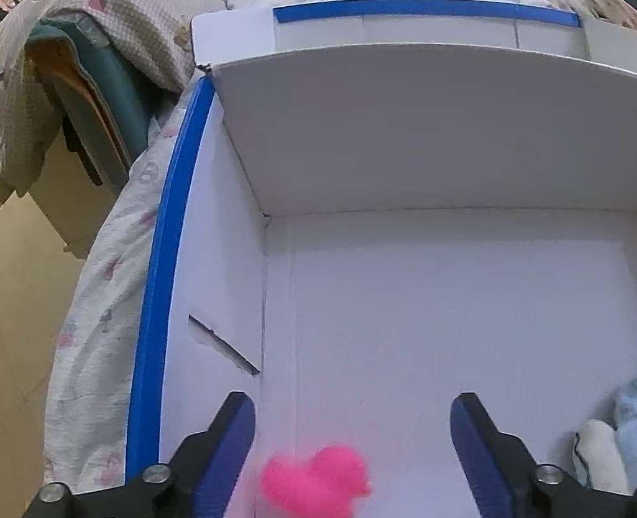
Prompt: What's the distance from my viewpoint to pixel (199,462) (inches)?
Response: 3.1 in

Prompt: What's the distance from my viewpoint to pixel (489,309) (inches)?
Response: 8.3 in

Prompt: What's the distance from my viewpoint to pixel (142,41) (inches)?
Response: 15.3 in

